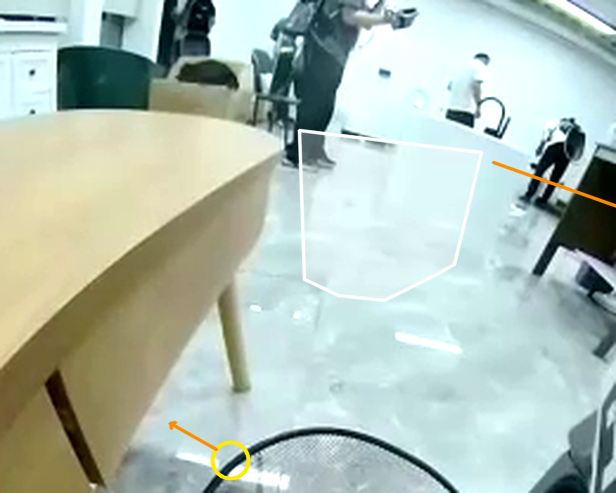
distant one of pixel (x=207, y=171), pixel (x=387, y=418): pixel (x=387, y=418)
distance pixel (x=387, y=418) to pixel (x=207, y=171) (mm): 584
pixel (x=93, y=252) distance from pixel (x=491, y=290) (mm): 1511
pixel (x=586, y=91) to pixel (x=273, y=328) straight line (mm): 5931
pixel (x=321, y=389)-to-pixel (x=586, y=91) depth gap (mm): 3784
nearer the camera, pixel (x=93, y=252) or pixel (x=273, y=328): pixel (x=93, y=252)
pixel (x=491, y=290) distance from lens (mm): 1383
